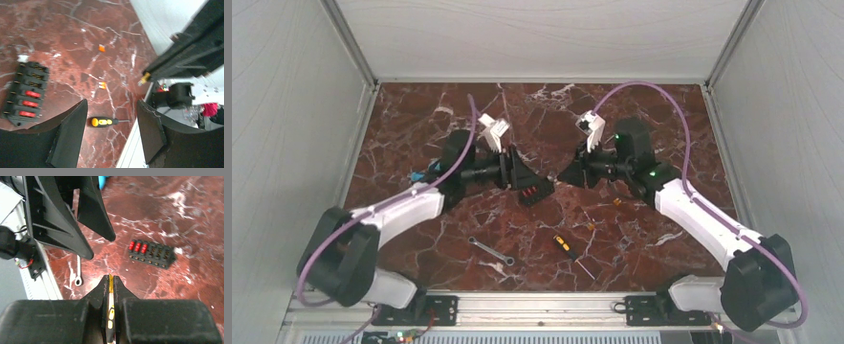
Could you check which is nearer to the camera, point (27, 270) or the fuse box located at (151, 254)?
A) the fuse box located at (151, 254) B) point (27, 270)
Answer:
A)
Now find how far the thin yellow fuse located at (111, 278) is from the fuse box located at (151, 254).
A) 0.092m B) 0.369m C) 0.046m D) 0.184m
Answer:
D)
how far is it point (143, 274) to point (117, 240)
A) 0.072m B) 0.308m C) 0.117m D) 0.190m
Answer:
C)
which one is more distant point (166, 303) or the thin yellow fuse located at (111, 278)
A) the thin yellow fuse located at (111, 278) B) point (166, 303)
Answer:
A)
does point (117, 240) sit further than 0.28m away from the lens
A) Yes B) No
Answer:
A)
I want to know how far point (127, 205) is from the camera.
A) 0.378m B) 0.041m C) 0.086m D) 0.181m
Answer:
A)
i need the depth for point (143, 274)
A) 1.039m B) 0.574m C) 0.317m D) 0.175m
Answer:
C)
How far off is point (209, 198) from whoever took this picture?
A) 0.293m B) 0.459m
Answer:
A)
